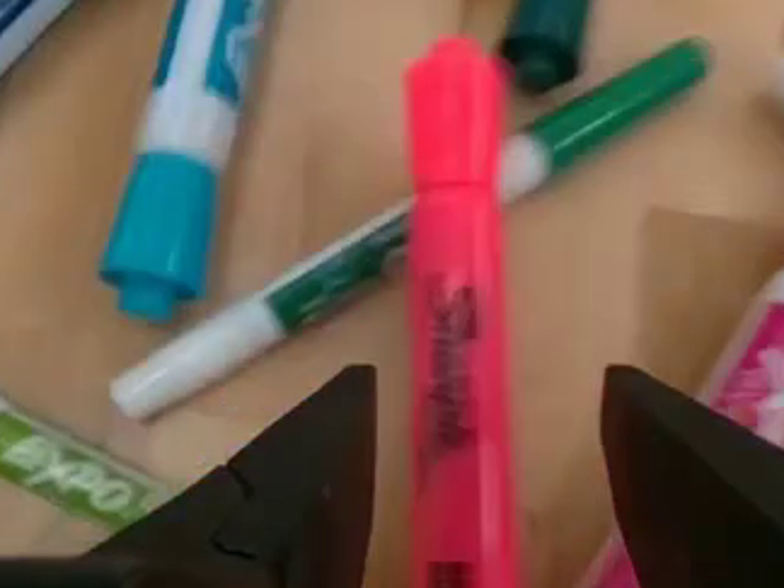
Projected onto the approach axis, the distance from the fingertips to the blue marker located at (158, 245) comes to 0.031 meters.
The TCP must translate sideways to align with the blue marker located at (158, 245), by 0.056 meters to the left.
For the arm to point straight at the blue marker located at (158, 245), its up/down shift in the gripper's own frame is 0.013 meters up.
